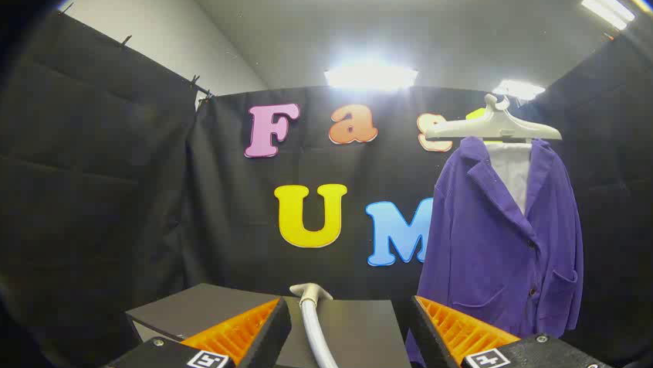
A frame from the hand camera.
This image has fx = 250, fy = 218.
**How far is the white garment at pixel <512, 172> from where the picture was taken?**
45.6 centimetres

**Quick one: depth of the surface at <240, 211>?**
106.5 centimetres

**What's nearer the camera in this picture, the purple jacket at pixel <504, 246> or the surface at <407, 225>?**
the purple jacket at pixel <504, 246>

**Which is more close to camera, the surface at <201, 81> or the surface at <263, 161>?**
the surface at <263, 161>

